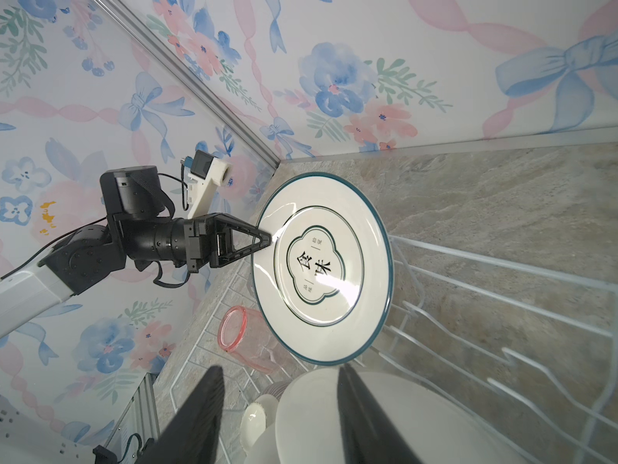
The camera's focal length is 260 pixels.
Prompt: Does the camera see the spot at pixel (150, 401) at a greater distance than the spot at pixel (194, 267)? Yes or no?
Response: Yes.

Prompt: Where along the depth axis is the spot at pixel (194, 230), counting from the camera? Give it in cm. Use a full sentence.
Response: Relative to the camera, the spot at pixel (194, 230) sits at a depth of 30.8 centimeters.

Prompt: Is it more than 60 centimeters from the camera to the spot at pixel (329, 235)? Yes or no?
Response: No.

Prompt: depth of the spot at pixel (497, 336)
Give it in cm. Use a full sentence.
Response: Along the camera's viewing axis, the spot at pixel (497, 336) is 28.0 centimeters out.

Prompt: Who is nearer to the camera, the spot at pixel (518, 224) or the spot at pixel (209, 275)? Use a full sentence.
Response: Looking at the spot at pixel (518, 224) and the spot at pixel (209, 275), what sits nearer the lens is the spot at pixel (518, 224).

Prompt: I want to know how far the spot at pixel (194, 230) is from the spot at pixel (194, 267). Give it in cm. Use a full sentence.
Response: Taking depth into account, the spot at pixel (194, 230) and the spot at pixel (194, 267) are 4.4 centimeters apart.

